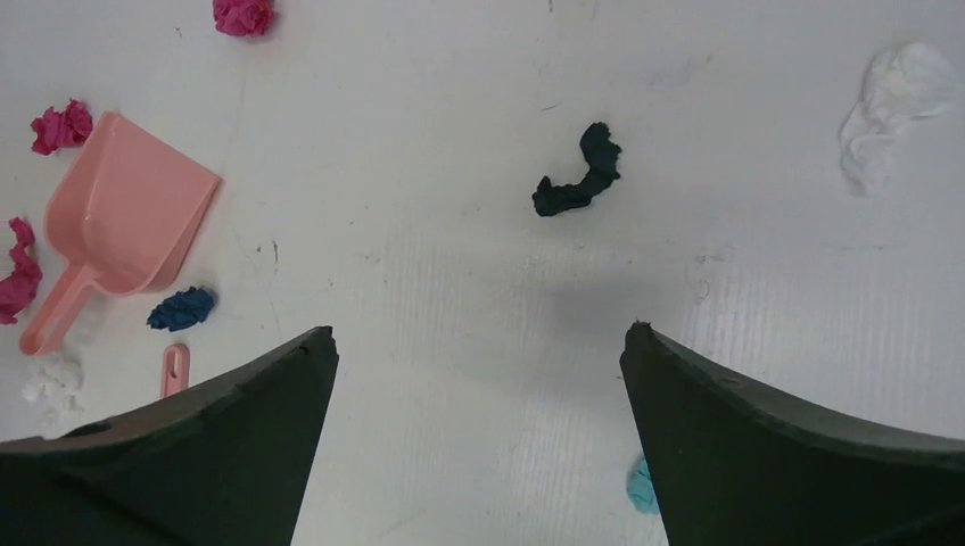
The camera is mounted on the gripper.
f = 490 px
**lateral delta fingertips to the pink dustpan at [132, 196]
I need it in mm. Roughly is fine. Number only. Use signs: + is right.**
-305

**How far does the hand have to reach forward to get level with the pink dustpan at [132, 196], in mm? Roughly is fine. Number only.**
244

